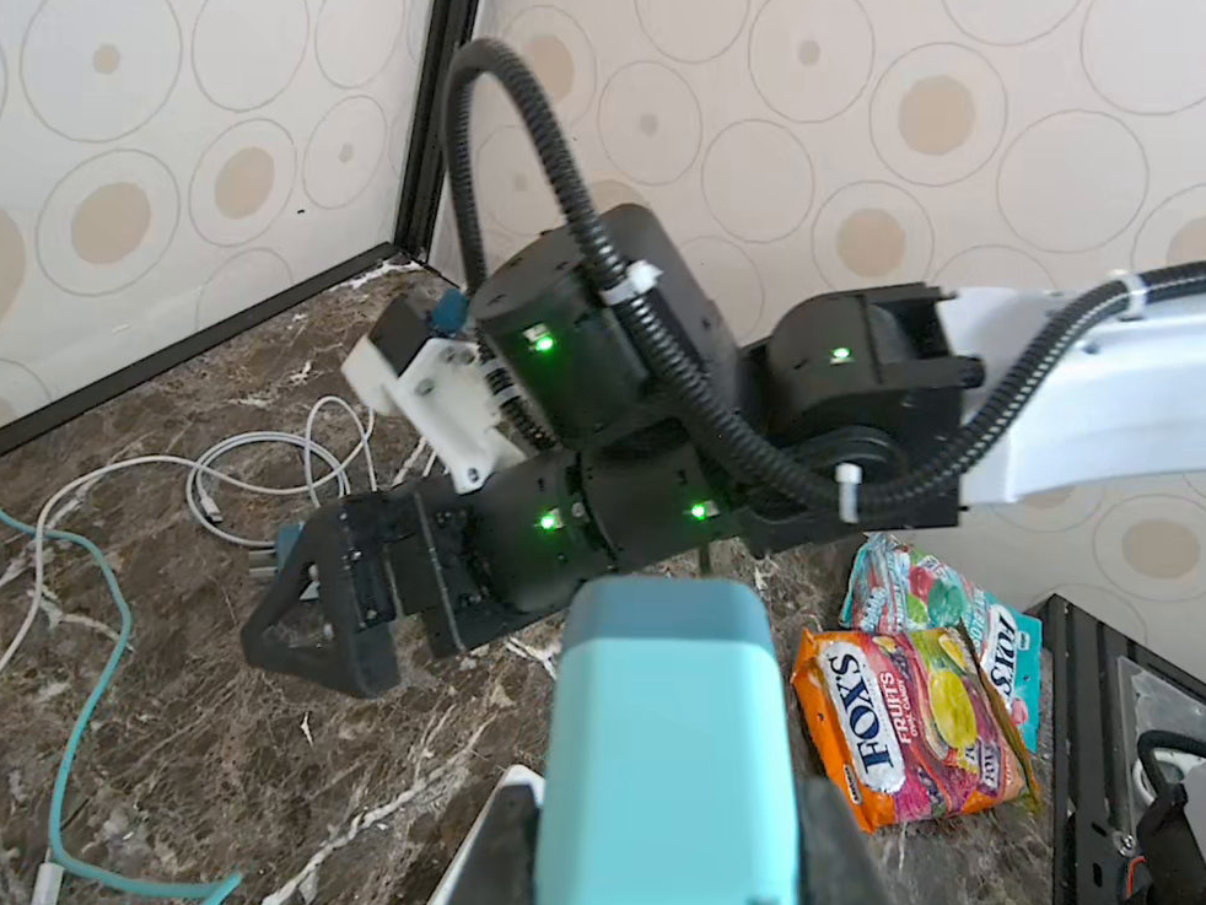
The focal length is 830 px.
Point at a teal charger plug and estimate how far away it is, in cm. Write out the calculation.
Location: (667, 856)
Edge pixels: (538, 835), (800, 835)
Size in pixels = 800 - 538 = 262 px
Real size: about 2.5 cm
Depth = focal length * real size / size in pixels = 830 * 2.5 / 262 = 7.9 cm
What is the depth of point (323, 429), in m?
0.62
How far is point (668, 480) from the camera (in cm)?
29.8
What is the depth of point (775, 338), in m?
0.31
